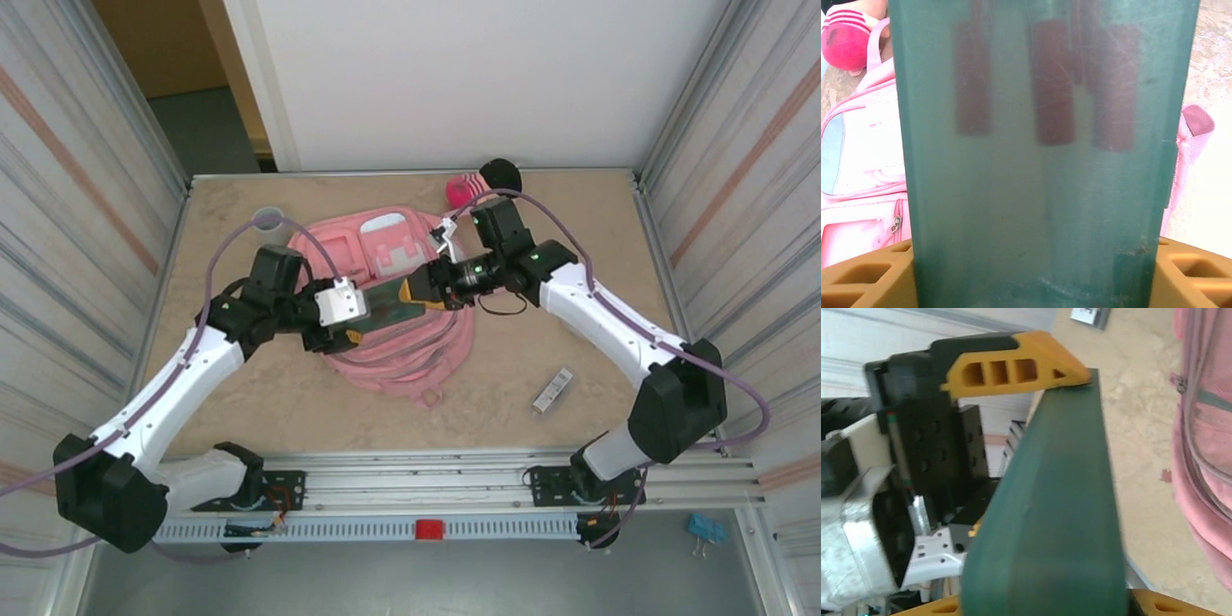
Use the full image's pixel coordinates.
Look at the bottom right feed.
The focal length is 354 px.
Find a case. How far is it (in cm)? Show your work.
Location: (1057, 535)
Edge pixels: (978, 532), (1120, 532)
Span in the image = 1120 - 978 = 142 px
True span ≈ 2.8 cm
Depth = focal length * true span / span in the image = 354 * 2.8 / 142 = 7.0 cm
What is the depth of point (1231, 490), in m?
0.23
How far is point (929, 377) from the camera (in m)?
0.15
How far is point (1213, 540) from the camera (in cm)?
24.9
